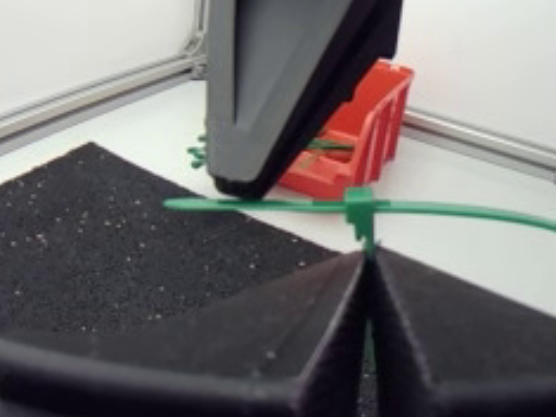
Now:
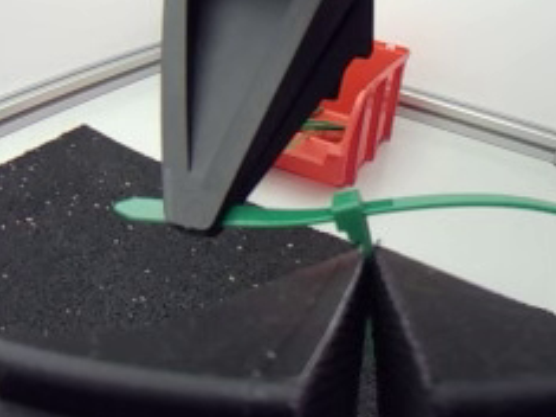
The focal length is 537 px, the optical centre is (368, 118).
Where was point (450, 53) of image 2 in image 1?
[453, 72]
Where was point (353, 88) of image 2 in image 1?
[362, 109]
